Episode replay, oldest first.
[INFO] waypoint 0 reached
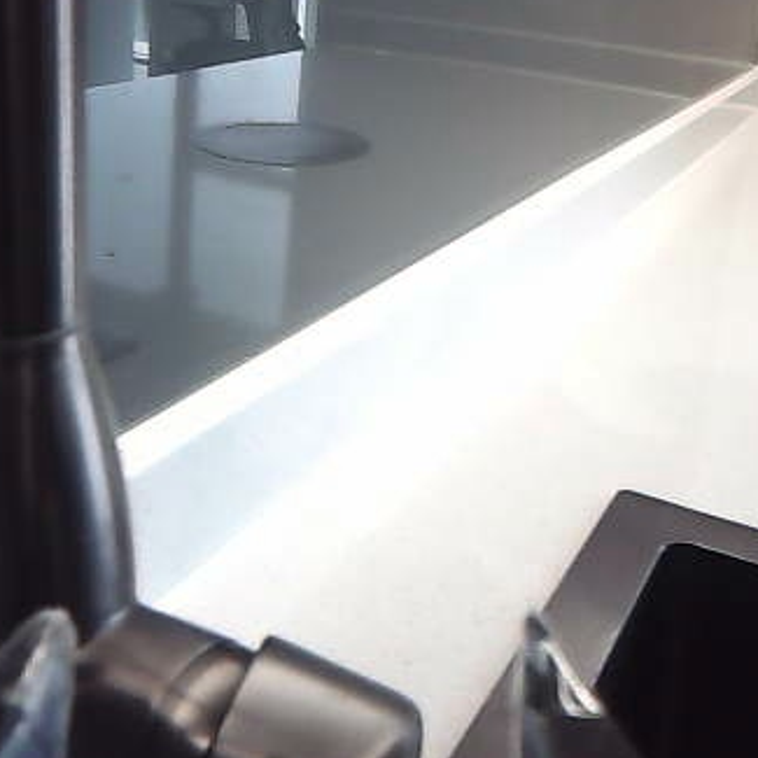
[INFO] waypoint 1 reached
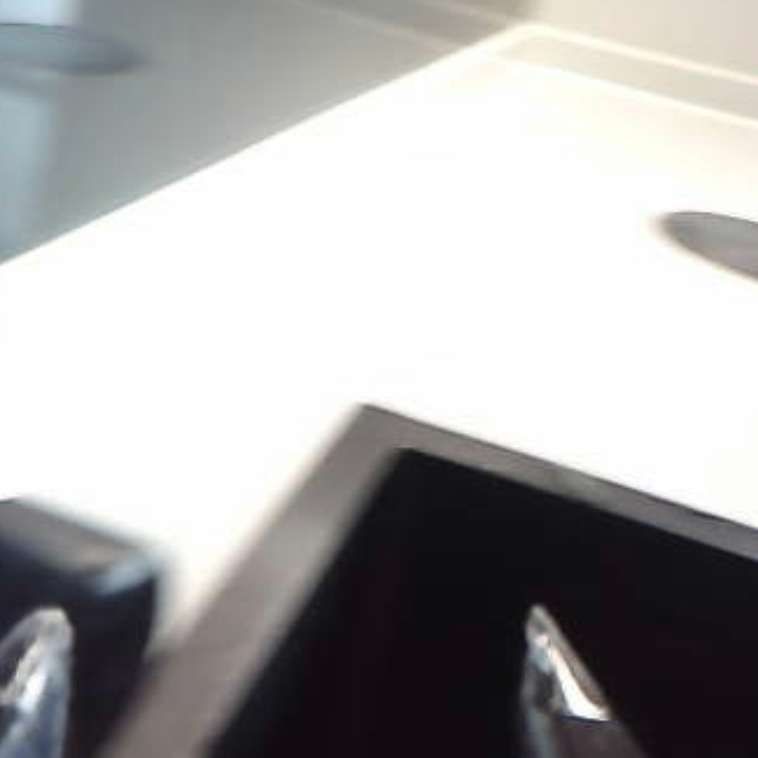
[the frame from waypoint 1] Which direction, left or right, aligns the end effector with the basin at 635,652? For the basin at 635,652, it's right.
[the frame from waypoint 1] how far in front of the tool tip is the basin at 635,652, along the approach 212 millimeters ahead.
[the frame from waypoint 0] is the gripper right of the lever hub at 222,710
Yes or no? yes
